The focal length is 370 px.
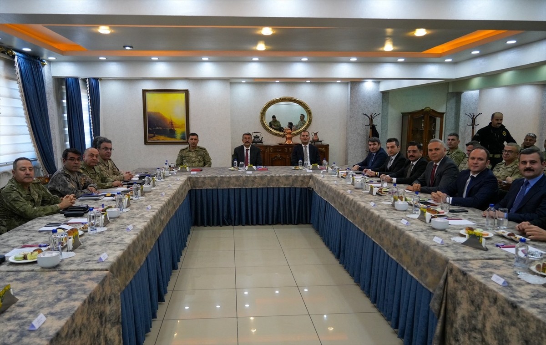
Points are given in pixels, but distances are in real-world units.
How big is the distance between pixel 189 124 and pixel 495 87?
7.18m

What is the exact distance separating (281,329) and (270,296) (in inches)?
19.9

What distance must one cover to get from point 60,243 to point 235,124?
769cm

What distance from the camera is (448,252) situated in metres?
2.05

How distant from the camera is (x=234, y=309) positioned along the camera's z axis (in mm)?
2926

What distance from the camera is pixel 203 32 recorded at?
484 cm

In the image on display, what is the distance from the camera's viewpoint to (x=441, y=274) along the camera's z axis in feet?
6.55

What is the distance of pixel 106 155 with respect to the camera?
5027 mm

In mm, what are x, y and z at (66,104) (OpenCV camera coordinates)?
(-3953, -1294, 7086)

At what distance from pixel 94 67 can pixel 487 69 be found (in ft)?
22.8

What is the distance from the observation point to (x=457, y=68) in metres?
7.13

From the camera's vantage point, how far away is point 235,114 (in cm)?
952

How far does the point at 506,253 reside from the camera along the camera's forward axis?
2.04 metres

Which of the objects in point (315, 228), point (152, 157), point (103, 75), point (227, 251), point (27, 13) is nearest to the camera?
point (27, 13)

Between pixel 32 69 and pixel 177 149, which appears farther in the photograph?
pixel 177 149

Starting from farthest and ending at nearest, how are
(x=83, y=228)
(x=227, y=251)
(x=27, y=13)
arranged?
(x=227, y=251)
(x=27, y=13)
(x=83, y=228)

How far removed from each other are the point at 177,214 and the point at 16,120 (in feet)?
11.4

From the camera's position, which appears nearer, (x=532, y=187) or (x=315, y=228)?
(x=532, y=187)

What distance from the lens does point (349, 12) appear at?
3553mm

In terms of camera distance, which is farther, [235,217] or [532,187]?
[235,217]

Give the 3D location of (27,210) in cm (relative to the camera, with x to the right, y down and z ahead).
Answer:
(-192, 29, 289)

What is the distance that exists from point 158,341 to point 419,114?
8967 millimetres

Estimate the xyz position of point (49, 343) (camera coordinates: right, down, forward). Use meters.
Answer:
(-0.74, 0.57, 1.23)
